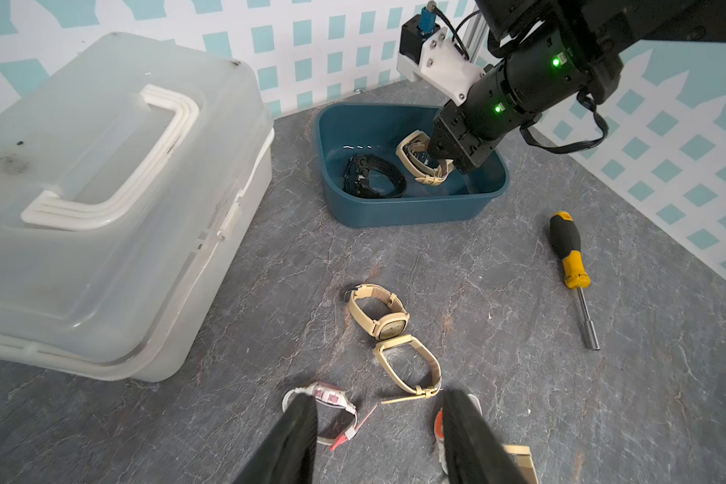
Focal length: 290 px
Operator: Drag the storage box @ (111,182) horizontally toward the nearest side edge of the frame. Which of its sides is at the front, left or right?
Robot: Left.
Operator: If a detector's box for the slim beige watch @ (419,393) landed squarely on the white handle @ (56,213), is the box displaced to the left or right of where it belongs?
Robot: Left.
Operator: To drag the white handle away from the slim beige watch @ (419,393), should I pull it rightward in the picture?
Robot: No.
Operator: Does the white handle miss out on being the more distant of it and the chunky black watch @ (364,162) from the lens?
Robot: Yes.
